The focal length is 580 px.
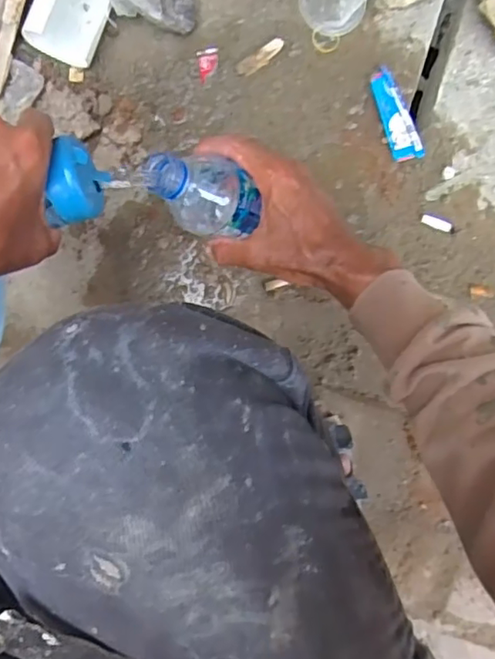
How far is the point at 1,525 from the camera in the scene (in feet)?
0.687

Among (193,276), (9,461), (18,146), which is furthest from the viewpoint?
(193,276)

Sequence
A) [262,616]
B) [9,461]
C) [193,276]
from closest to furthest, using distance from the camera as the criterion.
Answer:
[9,461] < [262,616] < [193,276]

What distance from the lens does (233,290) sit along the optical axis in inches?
24.38

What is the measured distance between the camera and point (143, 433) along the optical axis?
20.6cm

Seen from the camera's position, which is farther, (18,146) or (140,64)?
(140,64)

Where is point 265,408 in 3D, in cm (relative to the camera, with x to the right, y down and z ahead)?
(0.8, 3.3, 24.2)

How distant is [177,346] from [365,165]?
1.557 ft

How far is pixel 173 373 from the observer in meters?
0.220

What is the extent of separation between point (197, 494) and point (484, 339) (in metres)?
0.253

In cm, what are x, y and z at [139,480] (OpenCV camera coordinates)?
(-3.8, 5.3, 20.4)

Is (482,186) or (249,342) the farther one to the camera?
(482,186)

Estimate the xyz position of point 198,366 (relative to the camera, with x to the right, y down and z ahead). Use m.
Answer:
(-0.019, 0.015, 0.231)

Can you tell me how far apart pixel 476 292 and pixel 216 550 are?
494mm

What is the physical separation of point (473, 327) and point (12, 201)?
30.1cm

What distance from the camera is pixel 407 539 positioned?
61.4 centimetres

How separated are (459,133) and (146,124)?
1.109 ft

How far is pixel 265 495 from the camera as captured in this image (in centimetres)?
23.2

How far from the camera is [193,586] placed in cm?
21.8

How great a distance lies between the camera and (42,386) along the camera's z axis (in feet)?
0.695

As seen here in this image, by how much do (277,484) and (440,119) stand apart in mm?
528

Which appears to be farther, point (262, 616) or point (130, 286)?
point (130, 286)

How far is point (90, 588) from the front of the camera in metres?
0.212
